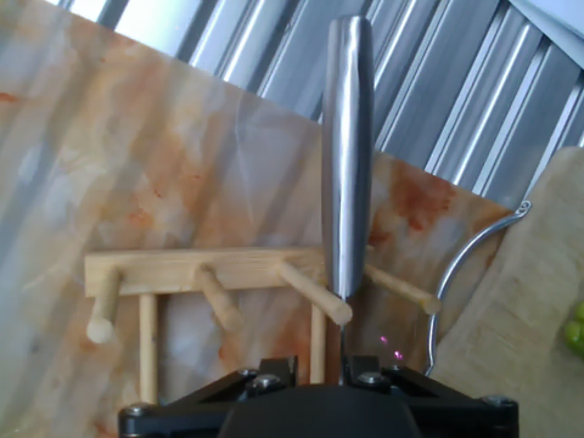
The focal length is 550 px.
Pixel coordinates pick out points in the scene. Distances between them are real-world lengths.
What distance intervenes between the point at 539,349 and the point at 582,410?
0.063 m

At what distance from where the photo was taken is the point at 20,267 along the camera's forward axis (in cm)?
28.4

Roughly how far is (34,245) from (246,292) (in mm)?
111

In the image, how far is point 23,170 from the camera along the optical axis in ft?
0.916

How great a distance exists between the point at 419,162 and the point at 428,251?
57 millimetres

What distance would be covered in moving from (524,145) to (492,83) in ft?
0.159

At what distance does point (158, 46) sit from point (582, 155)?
27.1 cm

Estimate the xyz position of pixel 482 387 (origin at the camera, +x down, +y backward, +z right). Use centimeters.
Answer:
(11.0, -35.2, 12.4)

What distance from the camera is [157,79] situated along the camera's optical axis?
29.0 cm

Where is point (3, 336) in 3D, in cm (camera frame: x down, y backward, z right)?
(5.8, -28.6, -14.3)

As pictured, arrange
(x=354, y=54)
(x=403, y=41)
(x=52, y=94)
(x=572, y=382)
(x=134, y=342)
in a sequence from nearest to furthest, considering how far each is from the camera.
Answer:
(x=354, y=54) < (x=52, y=94) < (x=134, y=342) < (x=403, y=41) < (x=572, y=382)

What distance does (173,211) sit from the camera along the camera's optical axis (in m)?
0.300

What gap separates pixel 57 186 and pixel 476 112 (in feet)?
0.817

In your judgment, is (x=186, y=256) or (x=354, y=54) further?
(x=186, y=256)

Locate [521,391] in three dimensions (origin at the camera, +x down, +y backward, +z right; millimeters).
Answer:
(115, -361, 153)

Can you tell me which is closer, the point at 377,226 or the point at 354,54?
the point at 354,54

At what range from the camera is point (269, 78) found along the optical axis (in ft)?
1.013

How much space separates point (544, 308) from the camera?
14.06 inches

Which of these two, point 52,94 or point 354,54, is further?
point 52,94

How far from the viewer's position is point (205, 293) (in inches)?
11.33

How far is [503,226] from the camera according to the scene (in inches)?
13.80

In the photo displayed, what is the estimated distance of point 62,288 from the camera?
29.1cm

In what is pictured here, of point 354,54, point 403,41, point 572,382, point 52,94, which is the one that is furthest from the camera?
point 572,382
